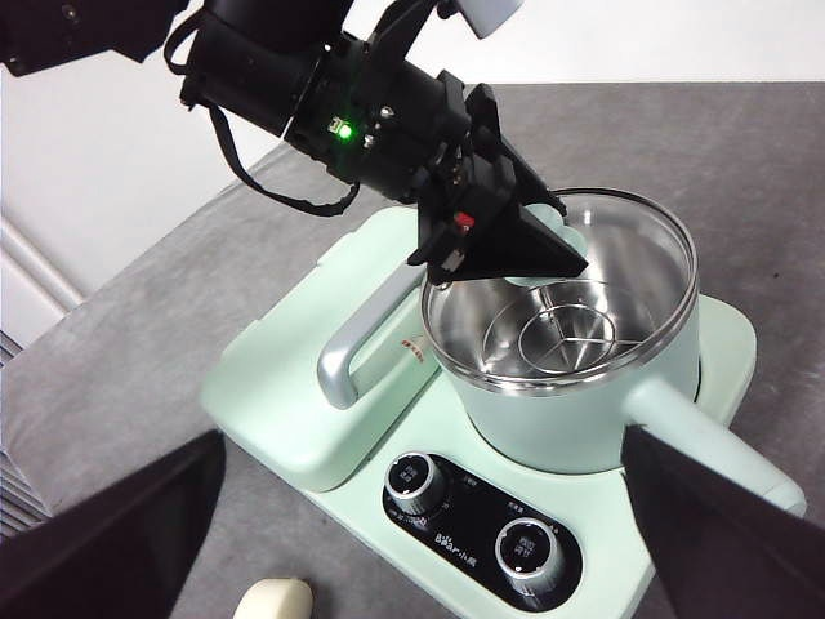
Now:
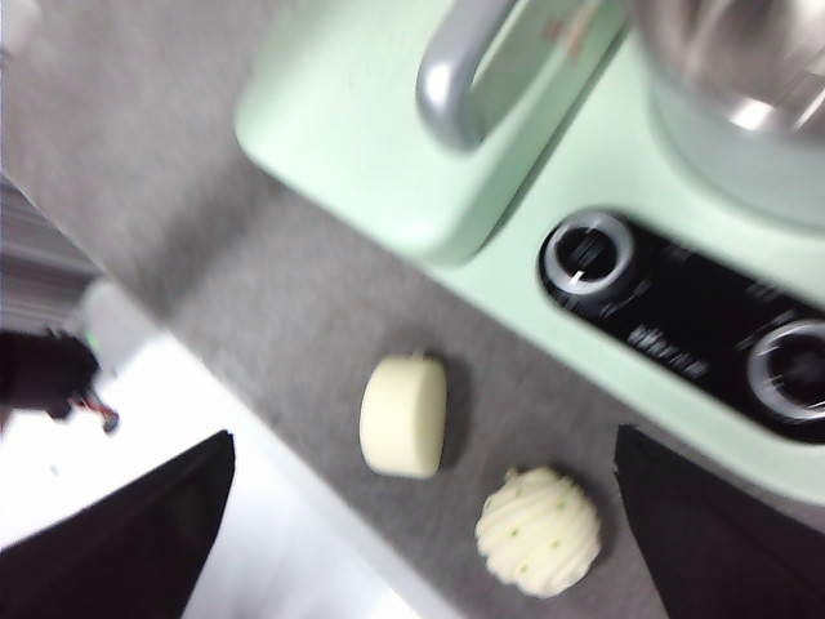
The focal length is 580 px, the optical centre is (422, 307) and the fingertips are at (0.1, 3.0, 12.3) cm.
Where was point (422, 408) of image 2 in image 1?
[287, 613]
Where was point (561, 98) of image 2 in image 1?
[410, 383]
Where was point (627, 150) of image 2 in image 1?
[447, 420]
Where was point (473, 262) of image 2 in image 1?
[340, 488]
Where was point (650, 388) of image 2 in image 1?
[442, 579]
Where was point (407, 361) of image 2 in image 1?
[281, 580]
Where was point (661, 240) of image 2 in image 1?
[461, 472]
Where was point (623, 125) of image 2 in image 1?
[446, 405]
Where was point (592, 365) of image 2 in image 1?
[410, 565]
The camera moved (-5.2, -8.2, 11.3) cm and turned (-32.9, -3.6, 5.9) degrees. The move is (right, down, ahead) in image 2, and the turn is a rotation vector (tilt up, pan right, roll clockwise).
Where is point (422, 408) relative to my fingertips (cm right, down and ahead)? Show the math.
In image 1: (287, 613)
Lens distortion: small
With the camera's turn undone = (287, 613) rotated by (32.9, 3.6, -5.9) degrees = (351, 263)
Shift in y = 263 - 408 = -145 px
Pixels from centre = 263 - 307 = -44 px
Depth = (focal length * move down - pixels from centre * move ahead) / shift = (580 * (-8.2) - (-44) * 11.3) / (-145) = (-4756 - (-497.2)) / (-145) = -4258.8 / (-145) = 29.4 cm
Right of the camera = (x - centre x) * depth / focal length = (422 - 422) * 29.4 / 580 = 0.0 cm
Down from the camera = (y - centre y) * depth / focal length = (408 - 307) * 29.4 / 580 = 5.1 cm
Offset = (right, down, depth) - fingertips = (0.0, 5.1, 29.4) - (0.1, 3.0, 12.3) = (-0.1, 2.1, 17.1) cm
If I closed now, would that point be between the fingertips? no
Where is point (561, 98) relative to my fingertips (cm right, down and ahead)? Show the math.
In image 1: (410, 383)
Lens distortion: small
With the camera's turn undone = (410, 383) rotated by (32.9, 3.6, -5.9) degrees = (438, 31)
Shift in x = 438 - 561 = -123 px
Pixels from centre = 438 - 422 = 16 px
Depth = (focal length * move right - pixels from centre * move ahead) / shift = (580 * (-5.2) - 16 * 11.3) / (-123) = (-3016 - 180.8) / (-123) = -3196.8 / (-123) = 26.0 cm
Right of the camera = (x - centre x) * depth / focal length = (561 - 422) * 26.0 / 580 = 6.2 cm
Down from the camera = (y - centre y) * depth / focal length = (98 - 307) * 26.0 / 580 = -9.4 cm
Offset = (right, down, depth) - fingertips = (6.2, -9.4, 26.0) - (0.1, 3.0, 12.3) = (6.1, -12.4, 13.7) cm
If I closed now, would that point be between the fingertips? no
